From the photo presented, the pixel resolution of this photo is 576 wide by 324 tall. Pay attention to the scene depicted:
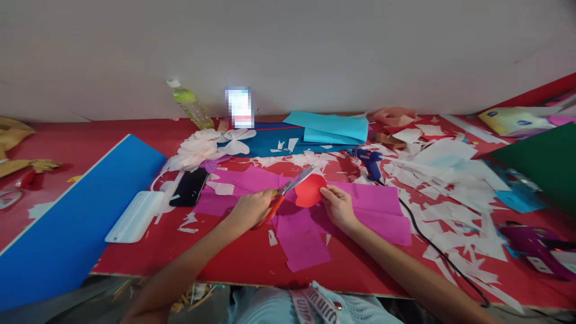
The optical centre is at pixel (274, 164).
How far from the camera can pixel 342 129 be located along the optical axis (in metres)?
0.466

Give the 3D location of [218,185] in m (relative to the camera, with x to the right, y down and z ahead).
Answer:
(-0.159, 0.080, 0.398)

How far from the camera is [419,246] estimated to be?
0.967ft

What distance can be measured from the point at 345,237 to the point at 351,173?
21.5cm

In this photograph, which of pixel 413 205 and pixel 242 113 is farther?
pixel 242 113

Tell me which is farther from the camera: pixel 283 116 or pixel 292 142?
pixel 283 116

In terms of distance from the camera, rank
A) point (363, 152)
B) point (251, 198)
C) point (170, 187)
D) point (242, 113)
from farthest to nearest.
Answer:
point (242, 113), point (170, 187), point (363, 152), point (251, 198)

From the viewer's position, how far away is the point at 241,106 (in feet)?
1.631

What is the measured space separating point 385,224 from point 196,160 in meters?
0.522

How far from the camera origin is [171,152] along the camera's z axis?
508 mm

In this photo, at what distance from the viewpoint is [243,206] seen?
26.5 cm

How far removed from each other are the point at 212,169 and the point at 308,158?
11.85 inches

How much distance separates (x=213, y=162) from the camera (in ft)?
1.483

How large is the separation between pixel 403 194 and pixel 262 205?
1.193 feet

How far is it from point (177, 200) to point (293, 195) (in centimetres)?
31.8

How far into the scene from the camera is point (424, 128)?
1.617 ft

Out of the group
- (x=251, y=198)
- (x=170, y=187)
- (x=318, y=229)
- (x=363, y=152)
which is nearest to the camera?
(x=251, y=198)

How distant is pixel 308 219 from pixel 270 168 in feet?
0.678

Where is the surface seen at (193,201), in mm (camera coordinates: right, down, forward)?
(-220, 134, 381)

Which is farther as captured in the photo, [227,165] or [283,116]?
[283,116]

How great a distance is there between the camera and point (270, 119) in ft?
1.745

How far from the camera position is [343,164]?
1.400 feet

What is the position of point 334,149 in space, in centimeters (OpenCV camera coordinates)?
(19.4, -6.2, 46.0)
